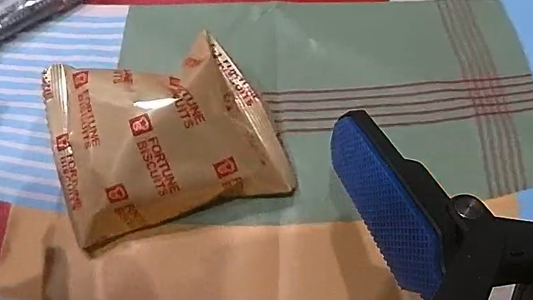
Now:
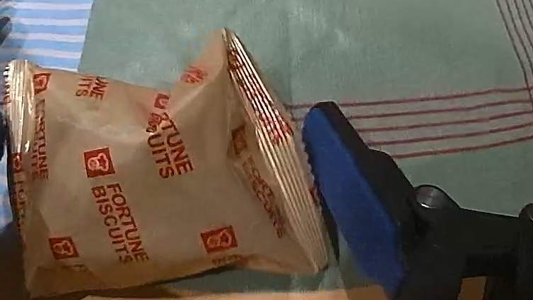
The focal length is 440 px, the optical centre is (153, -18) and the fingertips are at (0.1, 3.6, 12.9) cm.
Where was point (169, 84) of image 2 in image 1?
[178, 70]
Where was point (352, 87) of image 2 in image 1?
[320, 79]
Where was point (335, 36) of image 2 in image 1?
[309, 44]
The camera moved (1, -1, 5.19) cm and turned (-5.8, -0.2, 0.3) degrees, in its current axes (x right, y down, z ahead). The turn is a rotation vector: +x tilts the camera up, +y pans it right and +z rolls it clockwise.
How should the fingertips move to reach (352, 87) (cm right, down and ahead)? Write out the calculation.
Match in image 1: (320, 79)
Lens distortion: large, but it has little effect on this depth
Corrected for the turn = (320, 79) rotated by (5.8, 0.2, -0.3) degrees = (319, 32)
Parallax in y = 32 - 87 = -55 px
Pixels from centre = 32 - (-18) = 50 px
Depth = (focal length * move down - pixels from centre * move ahead) / parallax = (440 * (-1) - 50 * 5.19) / (-55) = (-440 - 259.5) / (-55) = -699.5 / (-55) = 12.7 cm
Right of the camera ≈ 6.4 cm
Down from the camera ≈ 3.3 cm
From the fingertips = (right, down, depth) - fingertips = (6.4, 3.3, 12.7) - (0.1, 3.6, 12.9) = (6.3, -0.3, -0.2) cm
Would closing now pinch that exact spot? no
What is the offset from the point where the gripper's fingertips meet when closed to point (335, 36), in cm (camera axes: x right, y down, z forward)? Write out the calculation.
Match in image 1: (309, 44)
Lens distortion: large, but it has little effect on this depth
Corrected for the turn = (309, 44) rotated by (5.8, 0.2, -0.3) degrees = (310, -2)
Parallax in y = -2 - 36 = -38 px
Pixels from centre = -2 - (-18) = 16 px
Depth = (focal length * move down - pixels from centre * move ahead) / parallax = (440 * (-1) - 16 * 5.19) / (-38) = (-440 - 83.04) / (-38) = -523.04 / (-38) = 13.8 cm
Right of the camera ≈ 6.1 cm
Down from the camera ≈ 1.8 cm
From the fingertips = (right, down, depth) - fingertips = (6.1, 1.8, 13.8) - (0.1, 3.6, 12.9) = (6.0, -1.8, 0.9) cm
Would closing now pinch that exact spot? no
